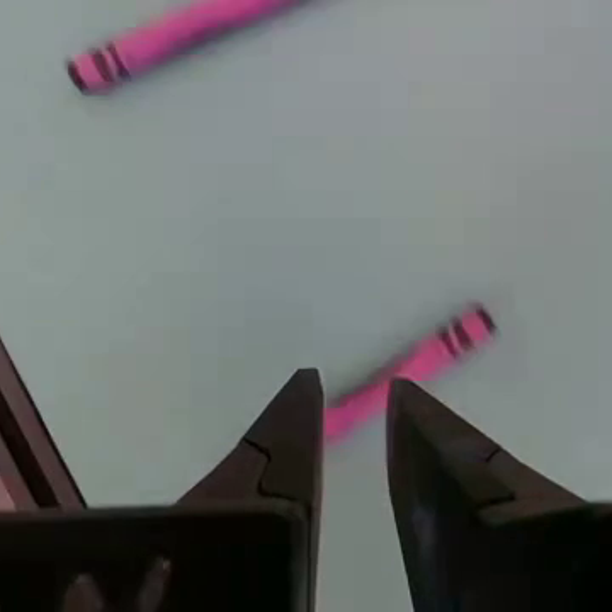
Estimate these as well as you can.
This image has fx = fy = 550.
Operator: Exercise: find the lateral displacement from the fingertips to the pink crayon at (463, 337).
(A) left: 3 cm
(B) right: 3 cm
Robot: (B) right: 3 cm
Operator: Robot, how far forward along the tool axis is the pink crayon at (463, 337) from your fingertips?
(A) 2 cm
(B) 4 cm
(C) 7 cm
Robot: (B) 4 cm
